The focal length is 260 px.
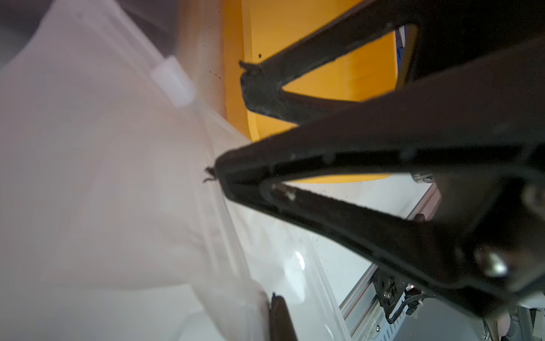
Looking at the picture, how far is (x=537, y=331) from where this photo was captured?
0.98 meters

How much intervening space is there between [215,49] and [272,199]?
0.724ft

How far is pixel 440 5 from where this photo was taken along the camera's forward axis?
0.08 m

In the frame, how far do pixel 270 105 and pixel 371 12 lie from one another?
47 mm

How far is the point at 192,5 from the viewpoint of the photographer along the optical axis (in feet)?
0.80

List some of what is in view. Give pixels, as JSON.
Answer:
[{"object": "zip-top bag", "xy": [78, 177]}]

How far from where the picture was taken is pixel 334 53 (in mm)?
90

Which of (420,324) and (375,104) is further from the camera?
(420,324)

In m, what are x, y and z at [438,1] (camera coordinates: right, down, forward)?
(0.051, -0.049, 0.078)

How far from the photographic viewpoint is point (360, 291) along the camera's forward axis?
1.274ft

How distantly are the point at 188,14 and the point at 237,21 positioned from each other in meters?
0.05

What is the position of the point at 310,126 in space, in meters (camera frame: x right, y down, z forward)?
(0.010, -0.011, 0.068)

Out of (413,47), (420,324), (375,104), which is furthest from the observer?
(420,324)

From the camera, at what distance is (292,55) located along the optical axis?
92 mm

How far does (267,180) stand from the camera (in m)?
0.08

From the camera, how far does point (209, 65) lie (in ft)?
0.82

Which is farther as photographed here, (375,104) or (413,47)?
(413,47)
